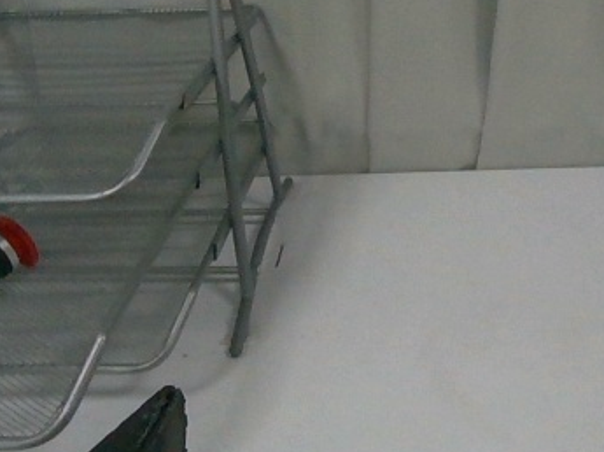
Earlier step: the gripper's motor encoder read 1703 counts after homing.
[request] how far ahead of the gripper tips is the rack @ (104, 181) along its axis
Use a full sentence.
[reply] Moving straight along its axis, the tool tip reaches the level of the rack @ (104, 181) after 278 mm.
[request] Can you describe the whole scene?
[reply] A grey metal rack with mesh shelves stands on a white surface, with a pale, curtain-like backdrop behind it. A small part of a red, white and black object shows at the left edge, and a dark pointed shape pokes in at the bottom. The right side of the surface is empty.
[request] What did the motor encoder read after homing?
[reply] 1703 counts
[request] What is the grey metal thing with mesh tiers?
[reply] It is a wire rack with several shelves.
